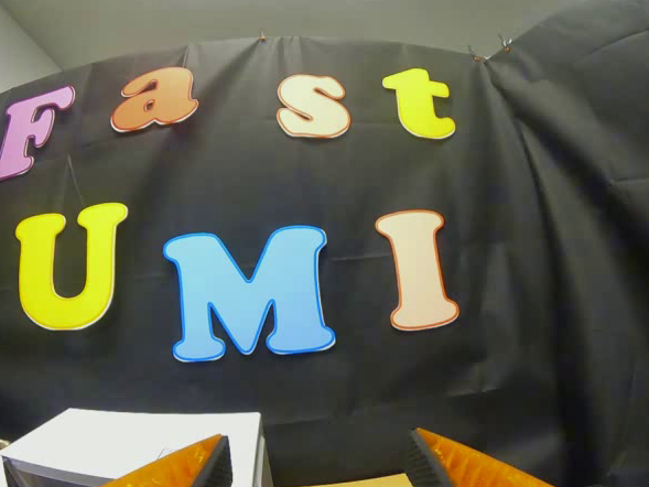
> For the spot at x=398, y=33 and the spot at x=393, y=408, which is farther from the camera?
the spot at x=398, y=33
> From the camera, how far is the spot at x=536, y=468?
584 mm
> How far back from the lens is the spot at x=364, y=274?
750 mm
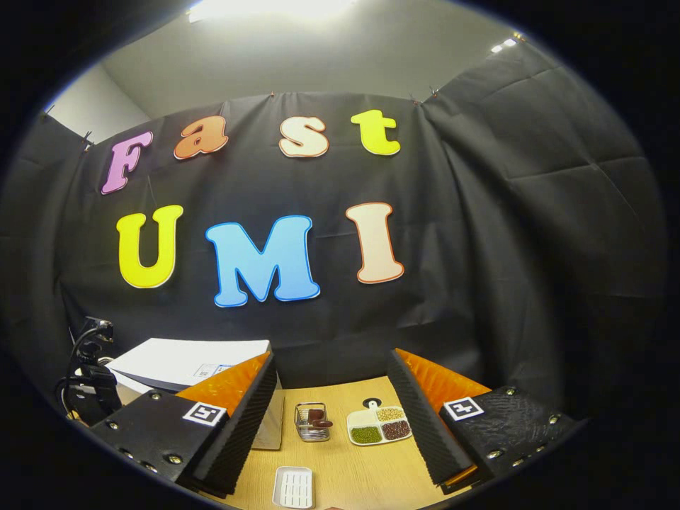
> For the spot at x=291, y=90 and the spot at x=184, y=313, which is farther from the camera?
the spot at x=291, y=90
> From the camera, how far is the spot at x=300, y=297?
685 mm
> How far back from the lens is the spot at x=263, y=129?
710 mm
